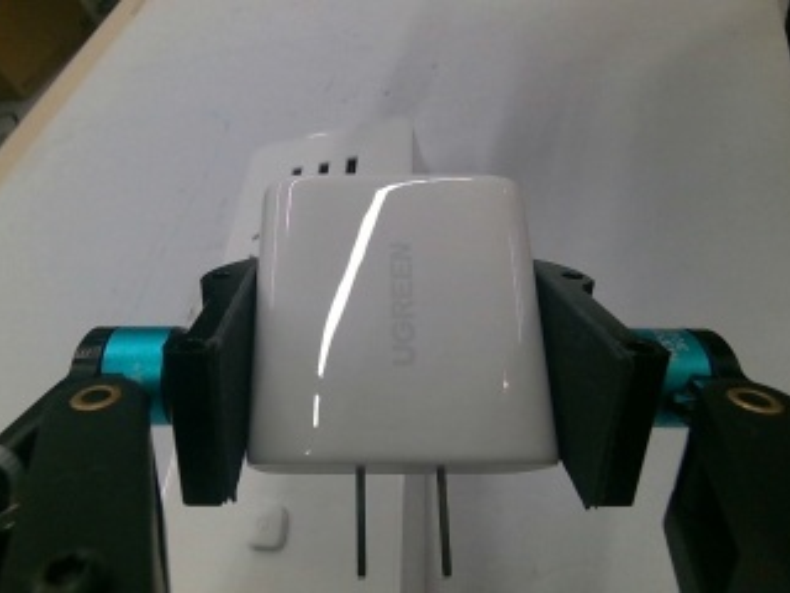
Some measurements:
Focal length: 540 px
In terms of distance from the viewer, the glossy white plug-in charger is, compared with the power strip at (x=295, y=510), closer.
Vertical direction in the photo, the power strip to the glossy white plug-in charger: up.
